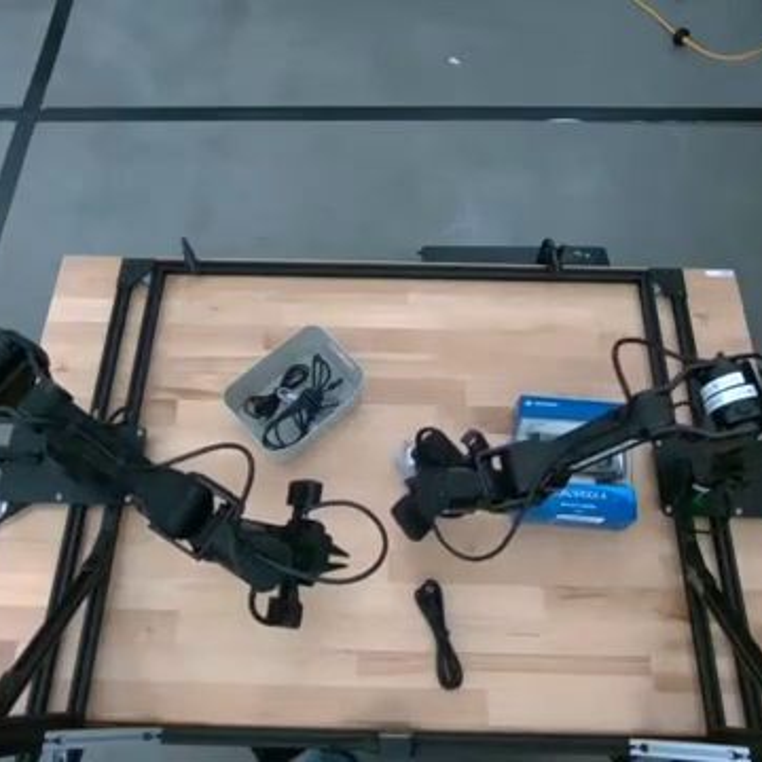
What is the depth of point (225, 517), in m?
0.76
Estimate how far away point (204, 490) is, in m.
0.75
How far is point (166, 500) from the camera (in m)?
0.73
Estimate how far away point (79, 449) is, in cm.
68.5
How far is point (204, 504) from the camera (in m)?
0.75
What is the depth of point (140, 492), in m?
0.72
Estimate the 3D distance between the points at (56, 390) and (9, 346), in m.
0.08
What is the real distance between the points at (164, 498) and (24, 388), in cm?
19.5
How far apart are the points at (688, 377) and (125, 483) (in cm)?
61.7
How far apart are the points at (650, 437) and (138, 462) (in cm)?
54.1
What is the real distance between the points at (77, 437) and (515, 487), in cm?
49.7
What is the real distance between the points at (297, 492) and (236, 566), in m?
0.17
